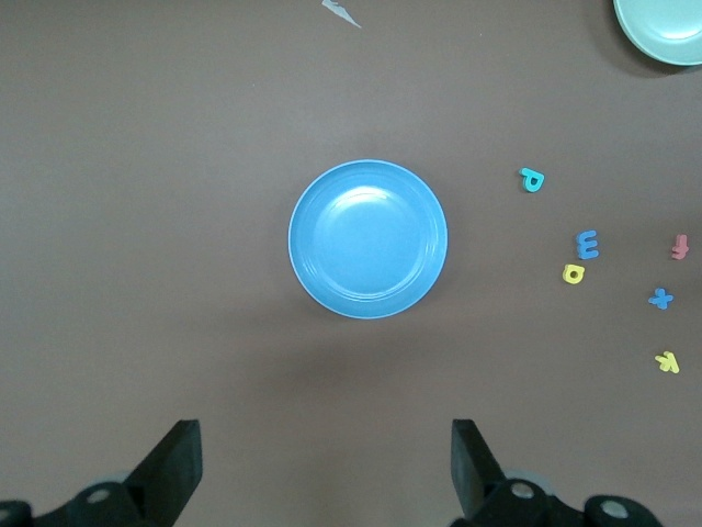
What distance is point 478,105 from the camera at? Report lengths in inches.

21.0 inches

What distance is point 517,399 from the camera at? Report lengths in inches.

23.3 inches

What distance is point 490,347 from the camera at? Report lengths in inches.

22.8 inches

